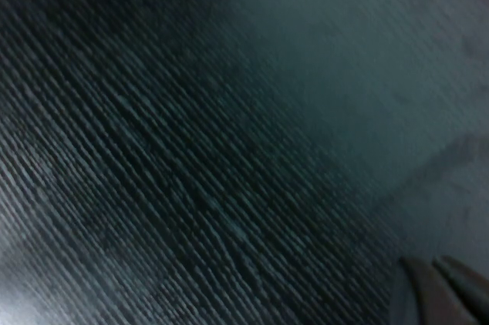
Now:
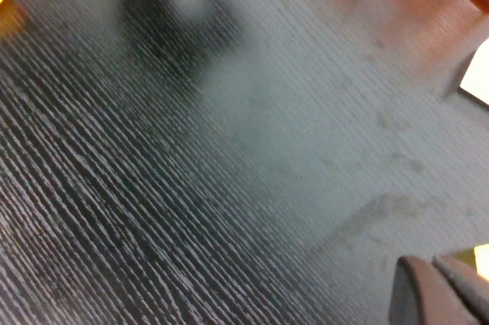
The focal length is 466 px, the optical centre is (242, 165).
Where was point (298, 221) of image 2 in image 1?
[365, 166]
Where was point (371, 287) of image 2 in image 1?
[449, 240]
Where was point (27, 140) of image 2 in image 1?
[65, 80]
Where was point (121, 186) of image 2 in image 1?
[167, 130]
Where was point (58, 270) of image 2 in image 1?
[105, 219]
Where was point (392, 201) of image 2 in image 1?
[478, 142]
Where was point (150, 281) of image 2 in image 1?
[202, 231]
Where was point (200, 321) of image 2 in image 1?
[256, 273]
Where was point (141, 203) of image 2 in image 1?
[189, 148]
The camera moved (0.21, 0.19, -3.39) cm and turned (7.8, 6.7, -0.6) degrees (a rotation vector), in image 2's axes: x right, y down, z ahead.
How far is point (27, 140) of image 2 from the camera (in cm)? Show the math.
Match in image 1: (65, 80)
Lens distortion: small
With the camera's turn undone = (65, 80) rotated by (-7.8, -6.7, 0.6) degrees = (4, 139)
Parallax in x = 4 - 27 = -23 px
Pixels from centre = 4 - 242 = -238 px
Depth = (focal length * move right - pixels from centre * move ahead) / parallax = (466 * 0.21 - (-238) * (-3.39)) / (-23) = (97.86 - 806.82) / (-23) = -708.96 / (-23) = 30.8 cm
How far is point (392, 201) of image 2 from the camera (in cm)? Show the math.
Match in image 1: (478, 142)
Lens distortion: small
With the camera's turn undone = (478, 142) rotated by (-7.8, -6.7, 0.6) degrees = (413, 207)
Parallax in x = 413 - 392 = 21 px
Pixels from centre = 413 - 242 = 171 px
Depth = (focal length * move right - pixels from centre * move ahead) / parallax = (466 * 0.21 - 171 * (-3.39)) / 21 = (97.86 - (-579.69)) / 21 = 677.55 / 21 = 32.3 cm
